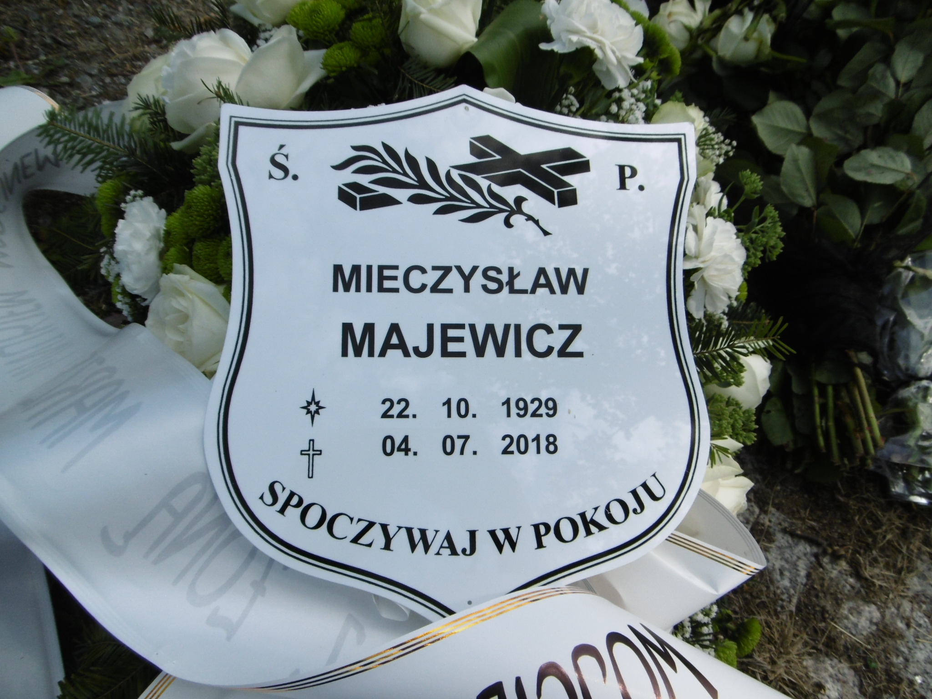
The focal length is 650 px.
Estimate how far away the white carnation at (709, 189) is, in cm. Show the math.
Endpoints: (708, 173), (708, 211)
Actual size ≈ 2.5 cm
Apparent size = 211 - 173 = 38 px
Depth = focal length × actual size / apparent size = 650 × 2.5 / 38 = 42.8 cm
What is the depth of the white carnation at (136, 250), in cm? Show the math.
Endpoints: (150, 196), (143, 298)
Actual size ≈ 6.3 cm
Apparent size = √((150 - 143)² + (298 - 196)²) = 102 px
Depth = focal length × actual size / apparent size = 650 × 6.3 / 102 = 40.1 cm
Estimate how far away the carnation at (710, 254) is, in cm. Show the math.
Endpoints: (704, 207), (694, 317)
Actual size ≈ 6.8 cm
Apparent size = √((704 - 694)² + (317 - 207)²) = 110 px
Depth = focal length × actual size / apparent size = 650 × 6.8 / 110 = 40.2 cm
